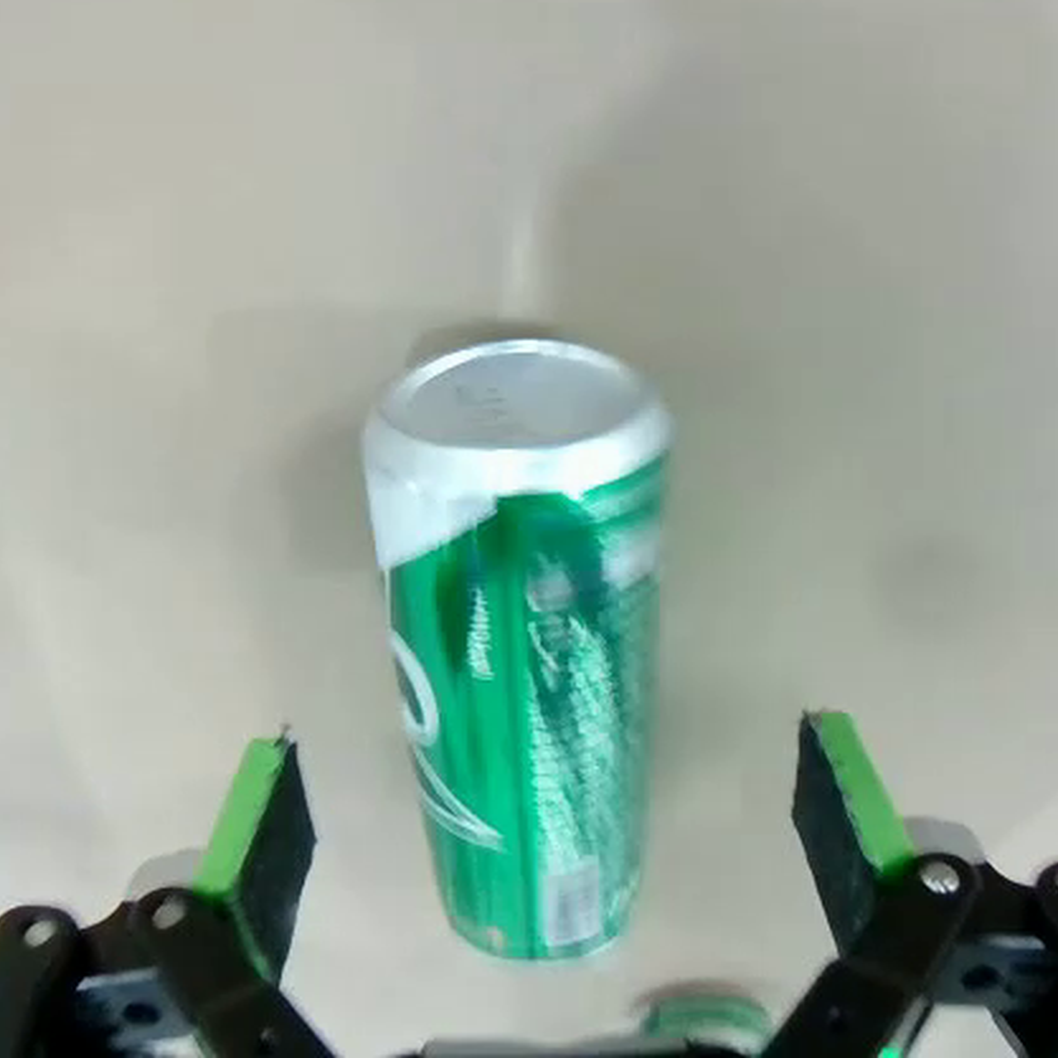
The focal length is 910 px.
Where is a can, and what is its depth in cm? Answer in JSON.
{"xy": [518, 450], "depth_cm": 13.8}
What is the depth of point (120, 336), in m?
0.178
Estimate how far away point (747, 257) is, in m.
0.165
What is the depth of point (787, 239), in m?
0.163
